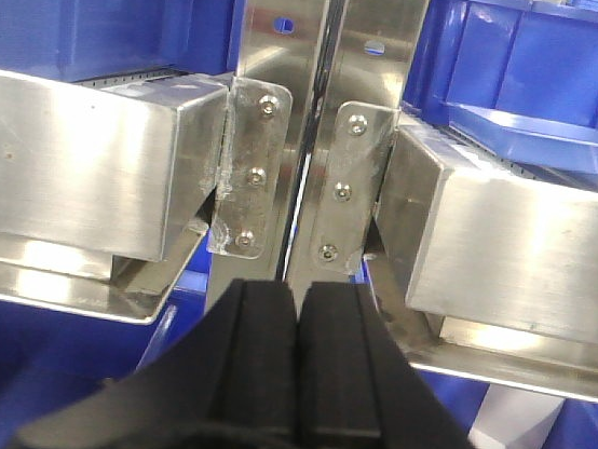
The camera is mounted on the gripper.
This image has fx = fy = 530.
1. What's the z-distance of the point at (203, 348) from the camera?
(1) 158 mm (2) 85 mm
2
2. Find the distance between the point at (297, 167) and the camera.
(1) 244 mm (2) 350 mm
2
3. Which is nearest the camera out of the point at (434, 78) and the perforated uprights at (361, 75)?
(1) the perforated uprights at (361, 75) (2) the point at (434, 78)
1
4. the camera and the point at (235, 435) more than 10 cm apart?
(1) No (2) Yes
1
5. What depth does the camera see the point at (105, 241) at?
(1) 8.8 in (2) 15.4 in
1
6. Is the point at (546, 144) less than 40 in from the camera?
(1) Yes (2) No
1
